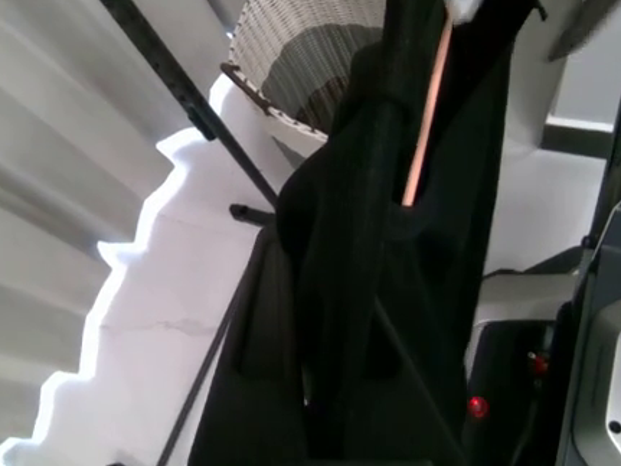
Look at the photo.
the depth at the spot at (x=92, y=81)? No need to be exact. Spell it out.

ninety-nine centimetres

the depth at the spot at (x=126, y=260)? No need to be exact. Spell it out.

one hundred twenty-four centimetres

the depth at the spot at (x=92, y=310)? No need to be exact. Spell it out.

one hundred seventeen centimetres

